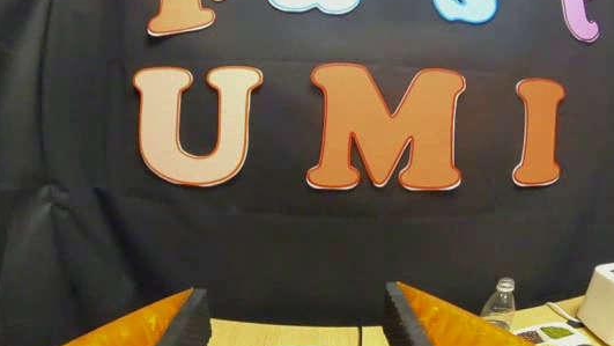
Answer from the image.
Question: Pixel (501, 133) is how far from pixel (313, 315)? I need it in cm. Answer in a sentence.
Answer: Pixel (313, 315) and pixel (501, 133) are 64.1 cm apart.

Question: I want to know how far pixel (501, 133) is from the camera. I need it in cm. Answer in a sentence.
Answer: The distance from the camera to pixel (501, 133) is 76.4 cm.

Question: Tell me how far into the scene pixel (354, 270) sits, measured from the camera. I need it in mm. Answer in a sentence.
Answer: From the viewpoint of this photo, pixel (354, 270) is 800 mm away.

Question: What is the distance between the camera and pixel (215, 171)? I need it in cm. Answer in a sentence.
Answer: The distance between the lens and pixel (215, 171) is 79.4 cm.

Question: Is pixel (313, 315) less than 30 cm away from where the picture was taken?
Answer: No

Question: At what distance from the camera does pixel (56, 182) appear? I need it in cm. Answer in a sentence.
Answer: Along the camera's viewing axis, pixel (56, 182) is 79.5 cm out.

